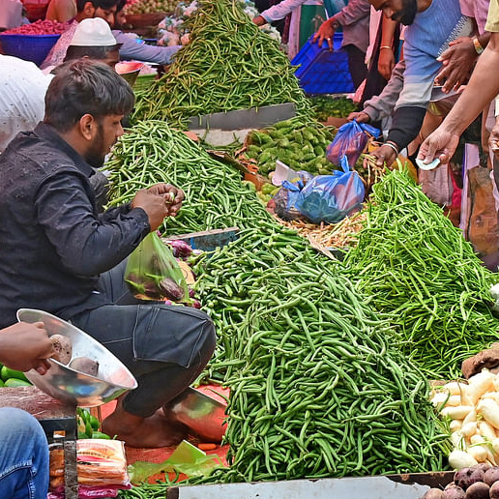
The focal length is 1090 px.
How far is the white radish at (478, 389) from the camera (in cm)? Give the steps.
Edges: (468, 397), (493, 376)
Physical size ≈ 14.1 cm
Size in the image = sqrt((493 - 468)^2 + (397 - 376)^2) = 33 px
Depth = focal length * physical size / size in the image = 1090 * 14.1 / 33 = 465.7 cm
